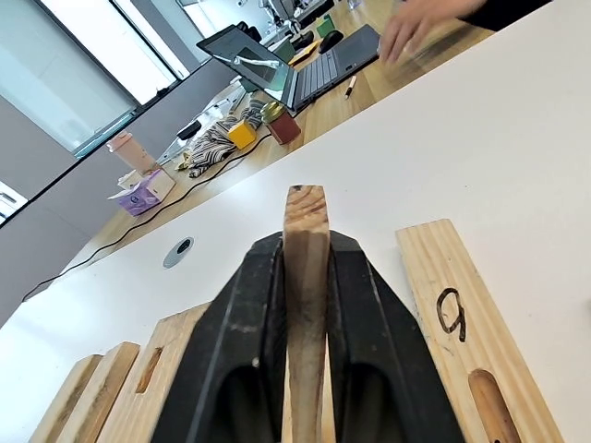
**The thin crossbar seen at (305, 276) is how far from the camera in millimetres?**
78 millimeters

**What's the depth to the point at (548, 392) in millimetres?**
116 millimeters

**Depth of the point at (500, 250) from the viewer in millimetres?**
165 millimeters

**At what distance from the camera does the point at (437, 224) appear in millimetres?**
184 millimeters

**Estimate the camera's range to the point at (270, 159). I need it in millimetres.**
532 millimeters

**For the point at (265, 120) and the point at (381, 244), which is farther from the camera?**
the point at (265, 120)

